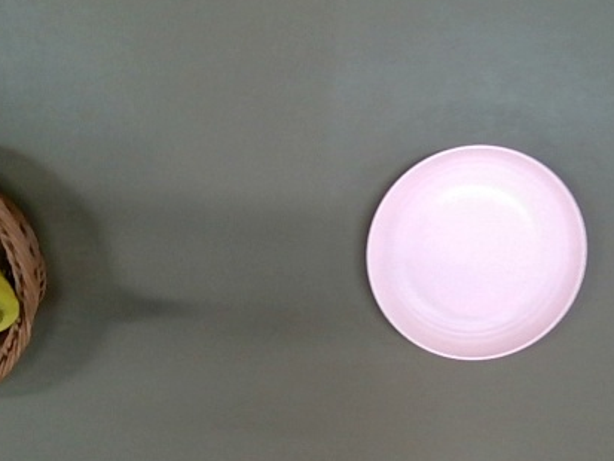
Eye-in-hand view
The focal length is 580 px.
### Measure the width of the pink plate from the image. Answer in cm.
approximately 19.8 cm

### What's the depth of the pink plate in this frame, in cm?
approximately 53.0 cm

